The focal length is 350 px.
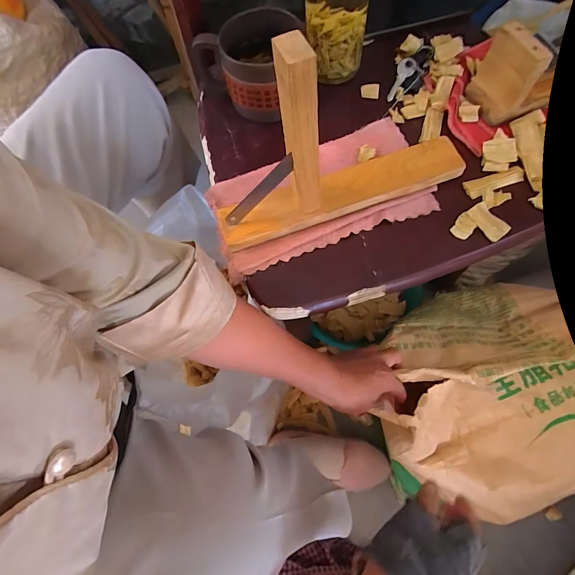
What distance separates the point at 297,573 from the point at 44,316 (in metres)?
0.648

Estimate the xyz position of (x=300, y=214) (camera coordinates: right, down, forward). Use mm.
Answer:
(13, -75, 354)

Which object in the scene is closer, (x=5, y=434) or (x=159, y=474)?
(x=5, y=434)

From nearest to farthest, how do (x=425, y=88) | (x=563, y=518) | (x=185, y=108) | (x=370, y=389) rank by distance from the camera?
(x=370, y=389) < (x=425, y=88) < (x=563, y=518) < (x=185, y=108)

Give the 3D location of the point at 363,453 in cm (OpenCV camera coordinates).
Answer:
(14.5, 31.8, 66.2)

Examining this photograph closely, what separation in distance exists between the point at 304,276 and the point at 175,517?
0.763ft

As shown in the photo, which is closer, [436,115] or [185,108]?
[436,115]

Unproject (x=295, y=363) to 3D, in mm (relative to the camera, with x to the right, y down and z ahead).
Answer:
(8, 76, 346)

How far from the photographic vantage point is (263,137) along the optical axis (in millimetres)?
427

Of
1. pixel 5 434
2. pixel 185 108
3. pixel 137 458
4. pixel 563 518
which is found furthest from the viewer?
pixel 185 108

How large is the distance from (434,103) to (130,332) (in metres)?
0.416

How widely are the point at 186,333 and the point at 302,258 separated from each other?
14.4 centimetres

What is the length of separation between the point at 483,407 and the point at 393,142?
396 mm

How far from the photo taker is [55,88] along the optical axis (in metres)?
0.423

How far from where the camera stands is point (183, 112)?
1018mm

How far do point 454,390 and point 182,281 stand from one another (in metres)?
0.439

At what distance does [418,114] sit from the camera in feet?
1.370

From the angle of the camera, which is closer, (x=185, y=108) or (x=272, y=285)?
(x=272, y=285)

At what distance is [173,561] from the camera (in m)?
0.253

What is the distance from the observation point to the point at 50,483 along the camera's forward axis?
15.4cm

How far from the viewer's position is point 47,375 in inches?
5.78

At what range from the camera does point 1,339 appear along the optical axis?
0.433ft

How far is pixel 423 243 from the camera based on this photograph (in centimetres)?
36.2
